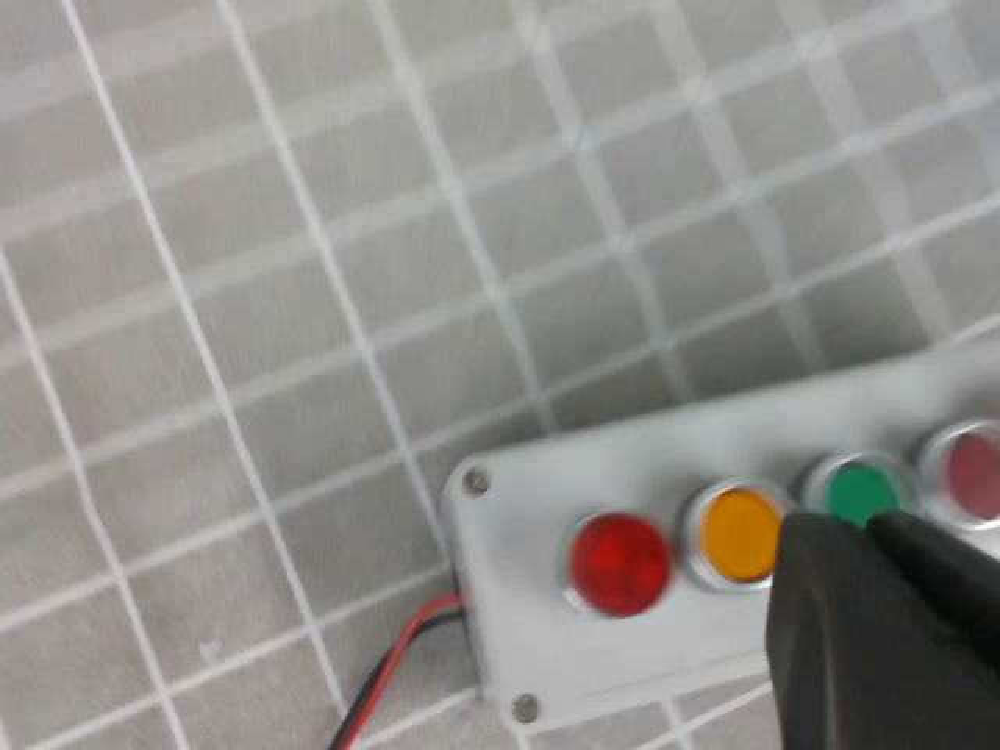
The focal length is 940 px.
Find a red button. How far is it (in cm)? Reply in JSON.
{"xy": [619, 555], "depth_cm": 22.5}
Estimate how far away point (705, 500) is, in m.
0.238
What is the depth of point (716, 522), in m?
0.236
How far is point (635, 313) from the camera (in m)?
0.322
